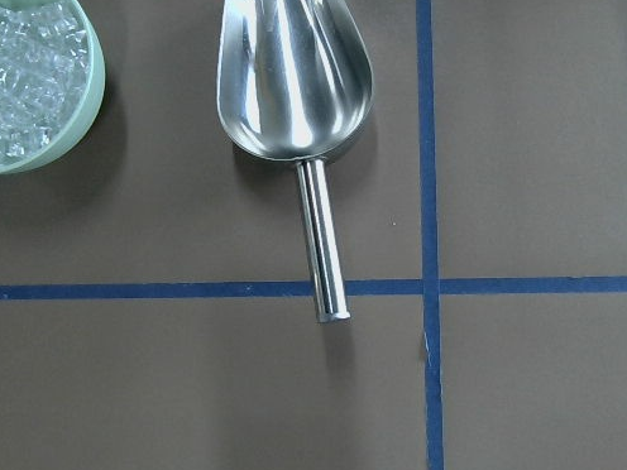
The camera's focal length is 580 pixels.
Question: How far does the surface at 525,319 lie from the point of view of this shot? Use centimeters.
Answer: That's 36.1 cm.

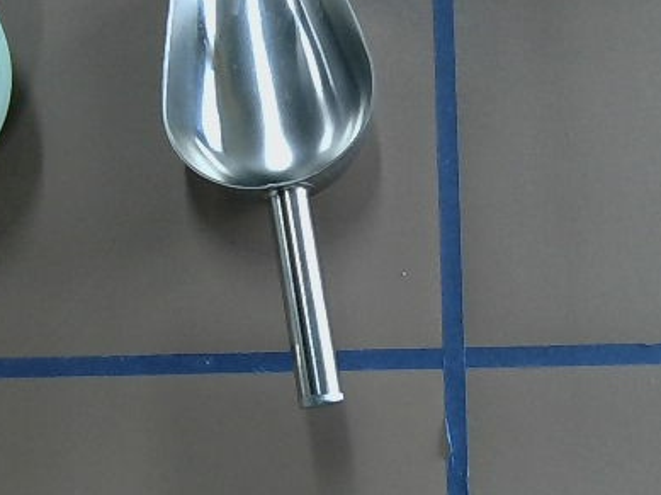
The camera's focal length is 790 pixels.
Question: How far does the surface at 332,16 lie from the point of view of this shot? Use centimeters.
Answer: That's 36.9 cm.

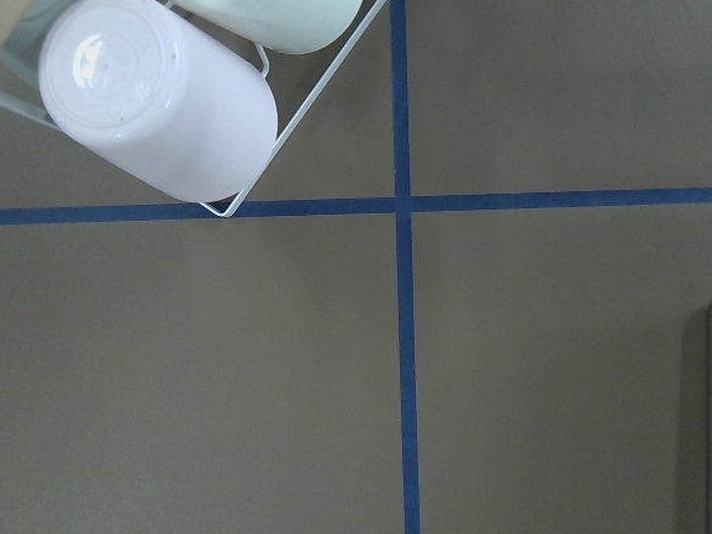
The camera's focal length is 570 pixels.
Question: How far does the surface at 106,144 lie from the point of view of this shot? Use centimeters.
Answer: That's 20.5 cm.

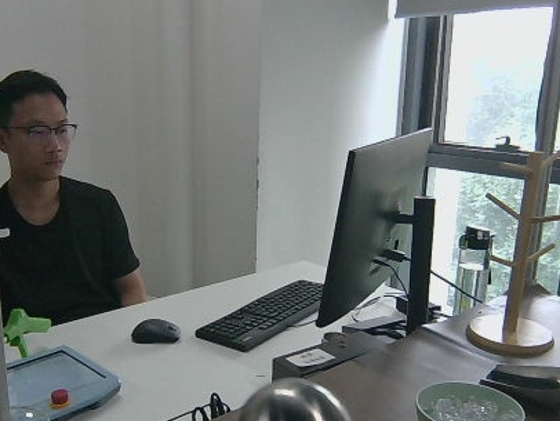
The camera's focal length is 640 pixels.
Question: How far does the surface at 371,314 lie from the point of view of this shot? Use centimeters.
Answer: That's 155.5 cm.

